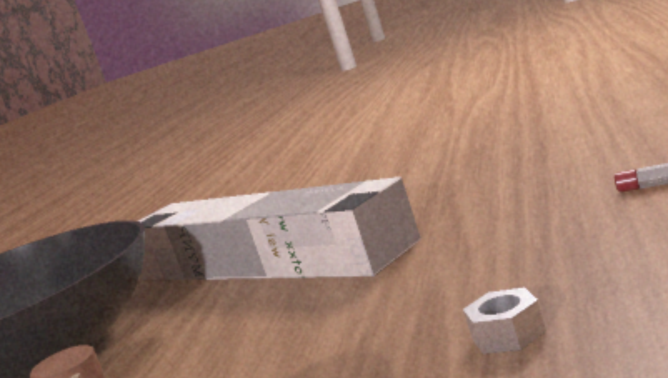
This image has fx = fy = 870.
1. More than 7in between the camera and the nut at (x=507, y=325)?
Yes
2. Tell me the distance from the camera to the surface at (x=192, y=285). Give it in inches. Just the number.
21.3
3. Depth check: which is nearer the camera, the surface at (x=332, y=225) or the surface at (x=452, y=99)?
surface at (x=332, y=225)
4. Which is nearer to us in this shot, the surface at (x=502, y=145) or the surface at (x=314, y=268)?
surface at (x=314, y=268)
5. How far is the surface at (x=478, y=365) from me, looking through this camera? Give it in inches. Just the number.
12.7
